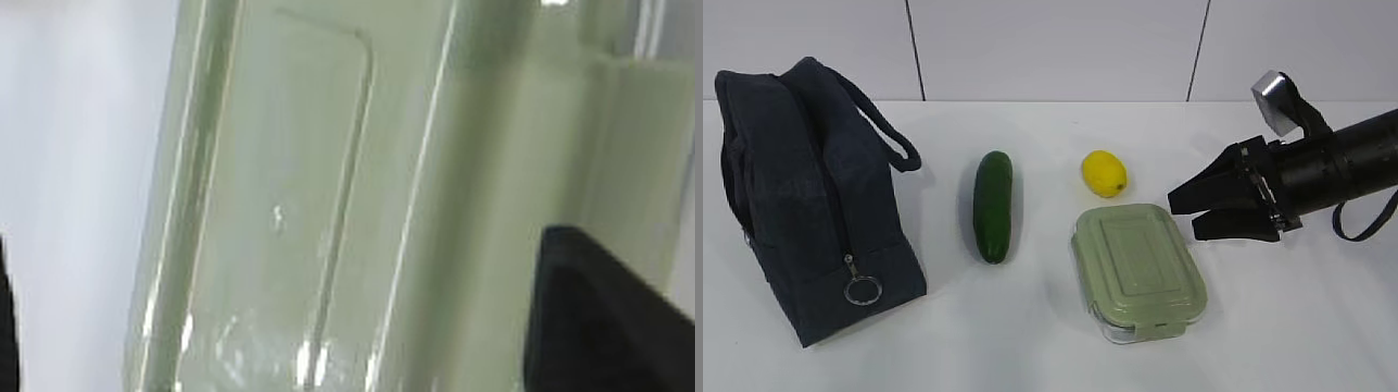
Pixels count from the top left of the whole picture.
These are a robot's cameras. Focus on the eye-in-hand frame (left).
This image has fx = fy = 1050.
measured fingertip distance to the lunch box at pixel column 377, row 188 = 4.6 centimeters
